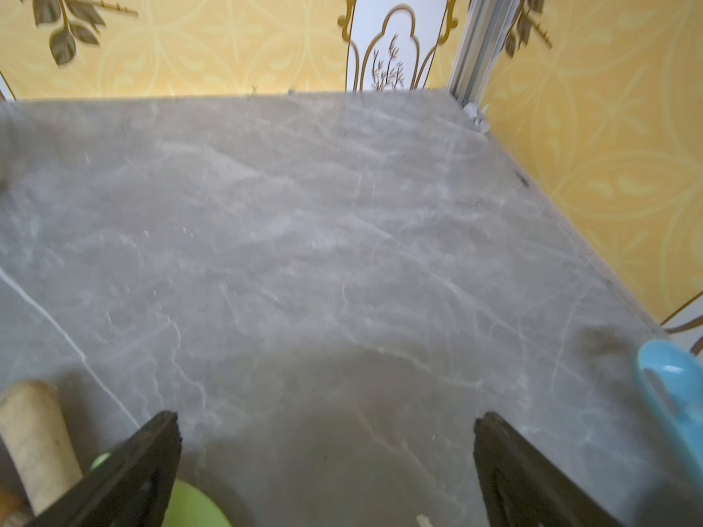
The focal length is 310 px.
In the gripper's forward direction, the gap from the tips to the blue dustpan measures 3.7 centimeters.
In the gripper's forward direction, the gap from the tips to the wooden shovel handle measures 2.7 centimeters.
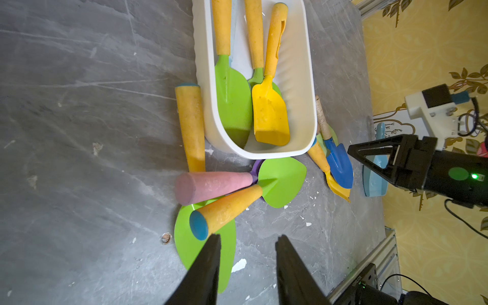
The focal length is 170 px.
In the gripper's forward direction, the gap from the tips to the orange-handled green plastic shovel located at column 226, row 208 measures 6.2 centimeters.
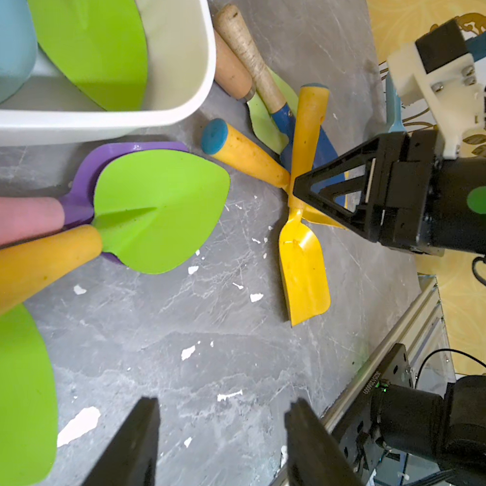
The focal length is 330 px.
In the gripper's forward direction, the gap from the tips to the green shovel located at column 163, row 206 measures 14.0 centimeters.
